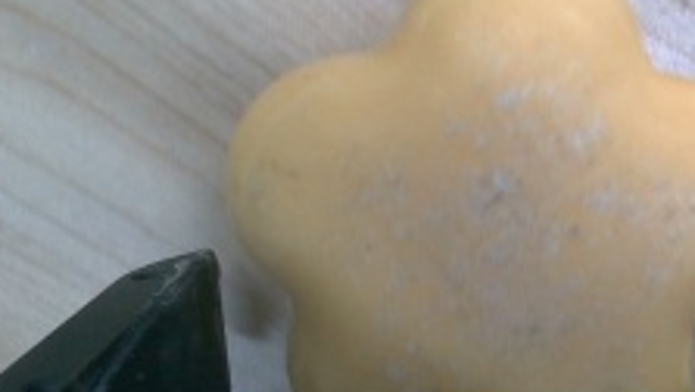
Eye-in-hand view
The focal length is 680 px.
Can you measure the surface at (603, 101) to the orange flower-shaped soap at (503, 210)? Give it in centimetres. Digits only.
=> 1.5
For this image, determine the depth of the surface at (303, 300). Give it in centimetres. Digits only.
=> 7.5
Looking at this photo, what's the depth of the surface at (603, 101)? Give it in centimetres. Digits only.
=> 6.7
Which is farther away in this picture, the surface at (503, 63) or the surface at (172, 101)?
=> surface at (172, 101)
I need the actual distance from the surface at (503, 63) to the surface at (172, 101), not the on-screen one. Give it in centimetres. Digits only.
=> 5.6
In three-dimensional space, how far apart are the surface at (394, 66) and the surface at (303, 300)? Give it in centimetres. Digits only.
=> 2.7
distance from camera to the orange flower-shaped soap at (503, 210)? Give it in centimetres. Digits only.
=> 6.8
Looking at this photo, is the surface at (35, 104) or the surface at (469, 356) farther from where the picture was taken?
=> surface at (35, 104)
